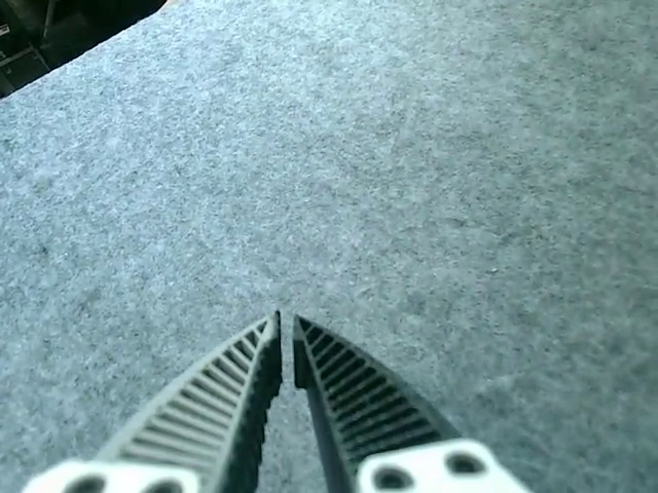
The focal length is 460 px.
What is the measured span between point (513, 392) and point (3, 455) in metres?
0.206

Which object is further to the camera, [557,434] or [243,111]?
[243,111]

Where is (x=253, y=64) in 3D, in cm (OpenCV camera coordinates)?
(-4.9, -12.2, 30.9)

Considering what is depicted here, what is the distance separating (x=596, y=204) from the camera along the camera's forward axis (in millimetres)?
208

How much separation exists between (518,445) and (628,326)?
0.064 m

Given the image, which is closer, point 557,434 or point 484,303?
point 557,434

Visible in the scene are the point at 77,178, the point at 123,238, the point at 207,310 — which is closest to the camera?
the point at 207,310

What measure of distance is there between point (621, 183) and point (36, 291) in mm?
286

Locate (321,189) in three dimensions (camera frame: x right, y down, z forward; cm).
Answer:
(-0.3, -3.0, 24.0)

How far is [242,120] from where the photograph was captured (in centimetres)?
28.1

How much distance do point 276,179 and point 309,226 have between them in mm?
39

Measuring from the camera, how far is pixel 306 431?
0.578 ft

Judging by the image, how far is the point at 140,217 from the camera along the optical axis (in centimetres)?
25.1

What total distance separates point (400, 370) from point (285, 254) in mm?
77

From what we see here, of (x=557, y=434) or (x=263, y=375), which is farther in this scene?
(x=557, y=434)

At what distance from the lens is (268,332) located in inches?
4.91

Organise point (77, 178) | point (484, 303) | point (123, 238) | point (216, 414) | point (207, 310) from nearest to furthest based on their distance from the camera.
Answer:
point (216, 414)
point (484, 303)
point (207, 310)
point (123, 238)
point (77, 178)

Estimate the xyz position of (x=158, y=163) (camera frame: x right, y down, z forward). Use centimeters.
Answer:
(-9.9, -4.9, 27.2)

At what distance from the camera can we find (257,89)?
0.964 ft

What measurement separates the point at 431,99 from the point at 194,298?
16.8cm

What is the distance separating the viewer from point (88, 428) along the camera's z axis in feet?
0.625

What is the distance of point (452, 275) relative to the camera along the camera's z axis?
20.1cm

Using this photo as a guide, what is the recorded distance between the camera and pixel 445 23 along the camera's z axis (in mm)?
298
